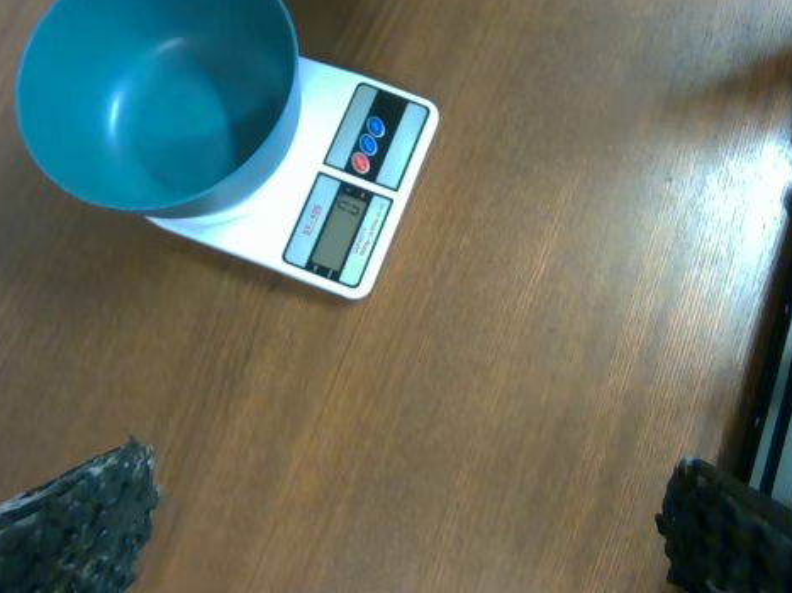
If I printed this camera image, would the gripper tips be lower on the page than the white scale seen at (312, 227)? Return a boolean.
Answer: True
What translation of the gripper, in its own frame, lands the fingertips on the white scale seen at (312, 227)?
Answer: 7.2 centimetres to the left, 5.5 centimetres down, 28.4 centimetres forward
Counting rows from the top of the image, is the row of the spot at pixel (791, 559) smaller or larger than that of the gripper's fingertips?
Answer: Larger
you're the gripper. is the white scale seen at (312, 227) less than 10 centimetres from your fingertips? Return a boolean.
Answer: False
